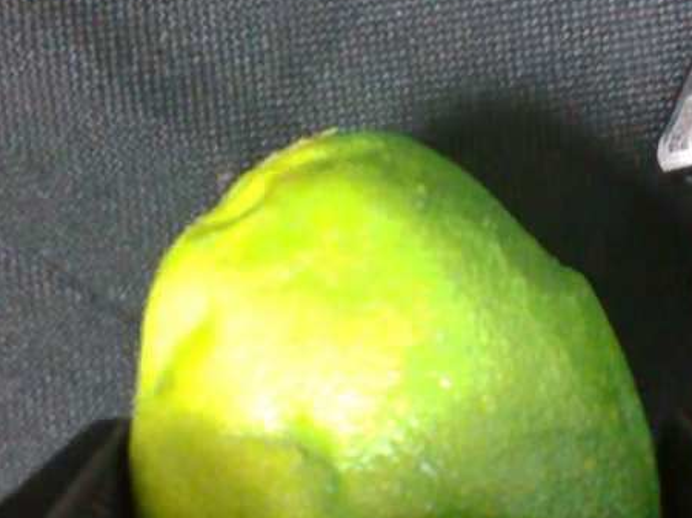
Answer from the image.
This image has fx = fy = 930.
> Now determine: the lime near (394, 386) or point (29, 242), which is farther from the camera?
Point (29, 242)
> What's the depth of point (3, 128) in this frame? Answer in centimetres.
About 17.0 cm
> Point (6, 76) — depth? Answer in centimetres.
About 16.9 cm
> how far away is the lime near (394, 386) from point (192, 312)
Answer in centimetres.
About 2.4 cm
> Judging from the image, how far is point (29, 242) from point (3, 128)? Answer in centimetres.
About 2.1 cm
